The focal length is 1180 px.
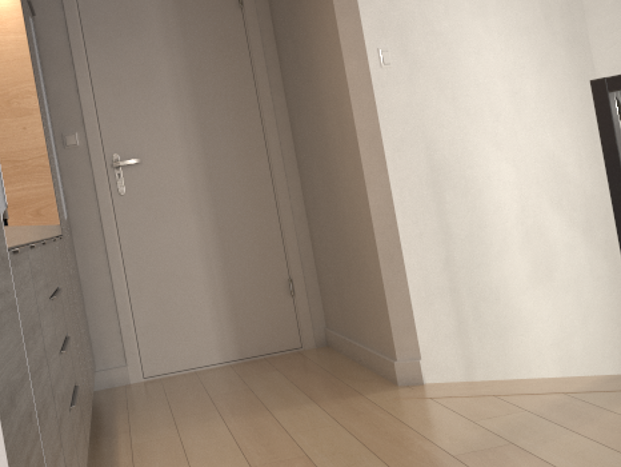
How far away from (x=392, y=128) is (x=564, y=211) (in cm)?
154

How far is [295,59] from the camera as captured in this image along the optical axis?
5629mm

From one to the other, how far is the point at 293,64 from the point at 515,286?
149 centimetres

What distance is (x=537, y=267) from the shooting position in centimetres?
552

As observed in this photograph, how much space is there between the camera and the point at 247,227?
19.9 feet

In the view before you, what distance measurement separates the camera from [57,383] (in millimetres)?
2891

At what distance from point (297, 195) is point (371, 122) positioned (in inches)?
62.7

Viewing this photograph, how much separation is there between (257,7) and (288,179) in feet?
2.97

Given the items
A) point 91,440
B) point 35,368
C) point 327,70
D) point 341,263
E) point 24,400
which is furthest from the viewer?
point 341,263

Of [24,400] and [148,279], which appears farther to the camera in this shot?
[148,279]

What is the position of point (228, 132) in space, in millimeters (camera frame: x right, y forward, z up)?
(-422, 6057, 518)

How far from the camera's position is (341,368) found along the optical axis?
5.31 metres

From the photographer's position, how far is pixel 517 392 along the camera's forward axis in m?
4.13

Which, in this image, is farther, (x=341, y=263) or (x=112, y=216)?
(x=112, y=216)

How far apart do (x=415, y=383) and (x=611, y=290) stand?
6.43ft

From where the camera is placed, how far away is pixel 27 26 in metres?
4.86

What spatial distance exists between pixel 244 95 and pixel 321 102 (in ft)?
3.20

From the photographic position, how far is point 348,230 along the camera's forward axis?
5.12 meters

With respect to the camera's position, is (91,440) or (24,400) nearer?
(24,400)

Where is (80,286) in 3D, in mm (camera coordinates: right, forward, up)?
(-1139, 5810, -261)

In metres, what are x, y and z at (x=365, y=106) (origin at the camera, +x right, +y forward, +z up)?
(0.21, 4.58, 0.49)

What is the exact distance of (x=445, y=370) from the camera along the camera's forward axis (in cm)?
473

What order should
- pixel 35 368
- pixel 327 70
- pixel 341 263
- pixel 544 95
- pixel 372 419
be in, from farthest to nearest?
pixel 544 95
pixel 341 263
pixel 327 70
pixel 372 419
pixel 35 368
